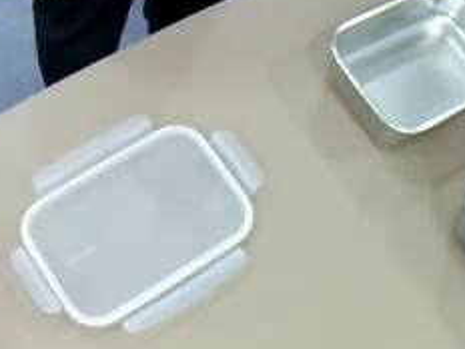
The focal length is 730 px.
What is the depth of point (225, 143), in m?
0.651
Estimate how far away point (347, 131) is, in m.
0.684
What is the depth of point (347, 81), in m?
0.654
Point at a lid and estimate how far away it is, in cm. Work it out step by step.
Position in the image: (139, 223)
Opposite edges: (47, 280), (227, 168)
Size in pixels = sqrt((227 - 47)^2 + (280 - 168)^2) = 212 px
True size: about 18.8 cm
Distance from the camera = focal length * true size / size in pixels = 730 * 18.8 / 212 = 64.7 cm
